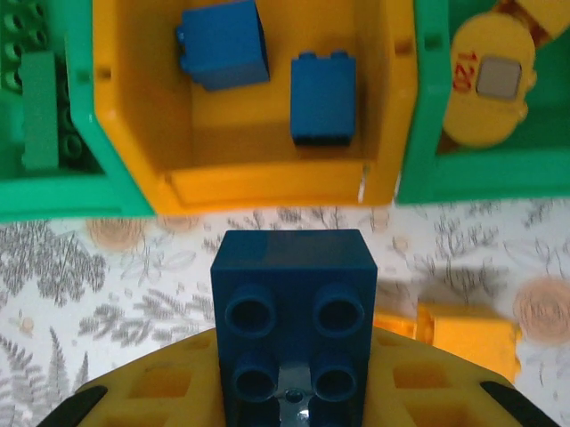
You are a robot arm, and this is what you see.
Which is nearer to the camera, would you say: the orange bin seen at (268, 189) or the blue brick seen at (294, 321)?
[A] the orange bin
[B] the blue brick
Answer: [B] the blue brick
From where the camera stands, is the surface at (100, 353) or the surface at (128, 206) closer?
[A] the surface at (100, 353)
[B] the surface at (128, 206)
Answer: [B] the surface at (128, 206)
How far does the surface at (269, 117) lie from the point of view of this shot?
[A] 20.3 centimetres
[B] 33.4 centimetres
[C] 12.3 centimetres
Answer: [A] 20.3 centimetres
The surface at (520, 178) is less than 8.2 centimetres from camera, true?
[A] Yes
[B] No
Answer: [B] No
